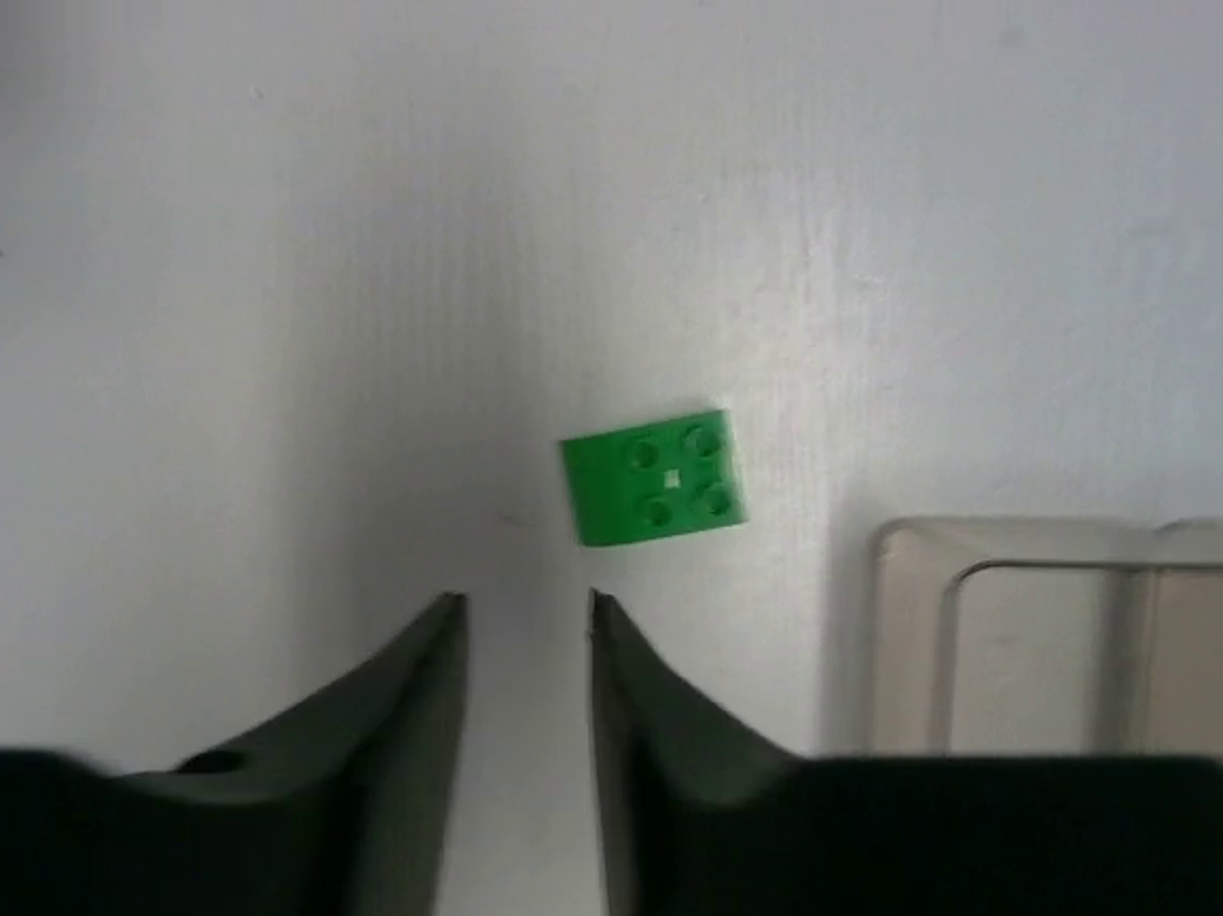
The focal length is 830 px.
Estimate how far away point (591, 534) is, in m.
0.235
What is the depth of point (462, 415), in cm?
24.6
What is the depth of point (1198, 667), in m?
0.237
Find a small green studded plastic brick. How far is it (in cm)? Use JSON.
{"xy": [654, 481], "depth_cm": 22.5}
